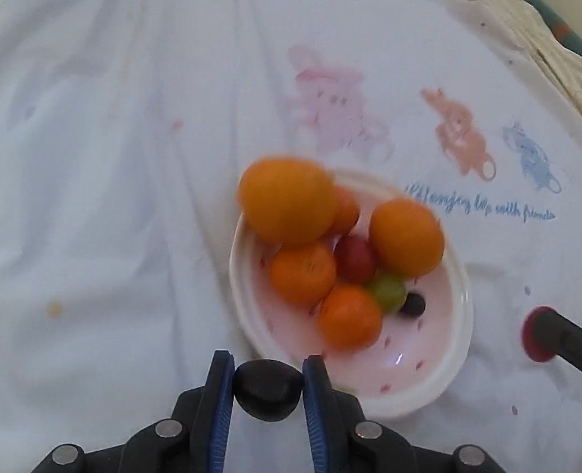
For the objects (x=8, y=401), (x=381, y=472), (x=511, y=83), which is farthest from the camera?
(x=511, y=83)

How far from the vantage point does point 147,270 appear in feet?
0.643

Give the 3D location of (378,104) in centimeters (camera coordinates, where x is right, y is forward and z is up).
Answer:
(9.9, 35.8, 14.9)

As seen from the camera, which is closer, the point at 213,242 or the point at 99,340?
the point at 99,340

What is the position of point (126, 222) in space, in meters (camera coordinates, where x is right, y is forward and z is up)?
(-0.104, 0.202, 0.011)

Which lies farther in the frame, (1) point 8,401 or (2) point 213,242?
(2) point 213,242

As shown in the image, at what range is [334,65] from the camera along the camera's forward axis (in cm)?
36.7

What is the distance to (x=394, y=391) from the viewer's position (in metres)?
0.211

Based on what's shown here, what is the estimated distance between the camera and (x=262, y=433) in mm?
185

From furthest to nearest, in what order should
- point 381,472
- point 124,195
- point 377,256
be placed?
1. point 377,256
2. point 124,195
3. point 381,472

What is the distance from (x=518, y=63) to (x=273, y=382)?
0.842 metres

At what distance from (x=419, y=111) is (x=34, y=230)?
1.308ft

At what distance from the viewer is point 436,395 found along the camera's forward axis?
0.205 m

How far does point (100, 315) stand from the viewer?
0.171m

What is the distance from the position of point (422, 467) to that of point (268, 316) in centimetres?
16.0

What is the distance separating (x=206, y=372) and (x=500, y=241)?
1.048 ft

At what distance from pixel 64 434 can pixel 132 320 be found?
80 mm

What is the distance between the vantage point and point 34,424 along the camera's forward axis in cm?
13.0

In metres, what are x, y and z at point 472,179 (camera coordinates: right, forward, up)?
(0.206, 0.352, 0.070)

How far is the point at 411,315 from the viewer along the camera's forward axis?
257mm

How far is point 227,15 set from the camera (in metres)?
0.338

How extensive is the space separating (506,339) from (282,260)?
233 mm

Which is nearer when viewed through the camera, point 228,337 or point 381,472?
point 381,472
